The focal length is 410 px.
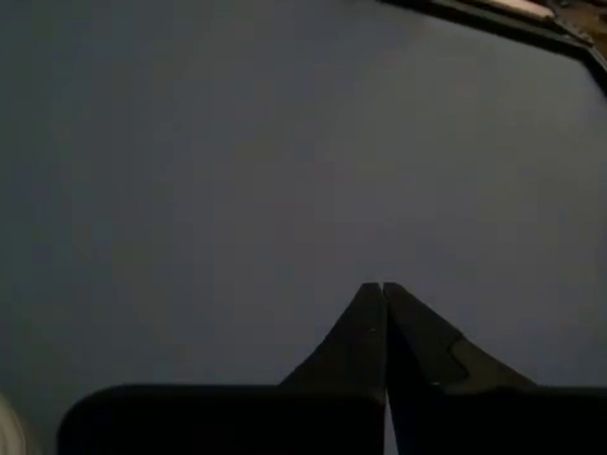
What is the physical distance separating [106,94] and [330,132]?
0.513 ft

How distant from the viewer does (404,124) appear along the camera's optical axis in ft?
1.16

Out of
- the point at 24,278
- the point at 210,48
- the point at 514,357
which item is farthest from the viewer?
the point at 210,48

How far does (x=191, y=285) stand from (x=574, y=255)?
0.28m

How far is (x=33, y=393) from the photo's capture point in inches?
6.80

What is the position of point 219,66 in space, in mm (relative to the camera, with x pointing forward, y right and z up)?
(334, -66, 128)

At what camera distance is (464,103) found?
1.325 feet

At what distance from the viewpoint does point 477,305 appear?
0.25 metres

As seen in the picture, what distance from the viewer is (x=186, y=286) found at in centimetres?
21.6

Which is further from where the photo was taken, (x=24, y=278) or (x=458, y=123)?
(x=458, y=123)

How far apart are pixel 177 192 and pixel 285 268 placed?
7.8 cm

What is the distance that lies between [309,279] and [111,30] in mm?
249

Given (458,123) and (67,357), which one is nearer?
(67,357)

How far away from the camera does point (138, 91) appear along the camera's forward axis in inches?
11.55

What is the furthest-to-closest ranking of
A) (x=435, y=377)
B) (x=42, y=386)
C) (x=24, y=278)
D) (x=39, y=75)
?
(x=39, y=75), (x=24, y=278), (x=42, y=386), (x=435, y=377)

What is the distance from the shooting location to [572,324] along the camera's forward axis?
263mm

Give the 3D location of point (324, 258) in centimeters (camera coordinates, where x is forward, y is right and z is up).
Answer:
(24.7, 1.3, -1.9)

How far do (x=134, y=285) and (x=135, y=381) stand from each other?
0.156 ft

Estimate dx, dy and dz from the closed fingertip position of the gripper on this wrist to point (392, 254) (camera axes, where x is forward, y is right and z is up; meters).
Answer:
(0.155, 0.038, 0.002)

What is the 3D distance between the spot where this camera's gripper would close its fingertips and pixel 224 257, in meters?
0.14

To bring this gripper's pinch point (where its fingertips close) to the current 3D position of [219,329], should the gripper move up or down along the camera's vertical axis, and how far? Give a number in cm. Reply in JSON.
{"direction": "down", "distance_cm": 3.1}

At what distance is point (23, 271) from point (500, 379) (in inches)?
8.42

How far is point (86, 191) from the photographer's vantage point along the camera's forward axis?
0.24 m

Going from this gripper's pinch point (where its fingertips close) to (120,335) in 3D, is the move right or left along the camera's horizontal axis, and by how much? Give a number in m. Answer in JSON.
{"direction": "left", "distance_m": 0.102}

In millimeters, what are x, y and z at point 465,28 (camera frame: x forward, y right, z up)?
(521, 212, 259)

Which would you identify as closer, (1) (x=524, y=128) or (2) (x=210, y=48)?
(2) (x=210, y=48)

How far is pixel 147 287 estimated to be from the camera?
0.21 metres
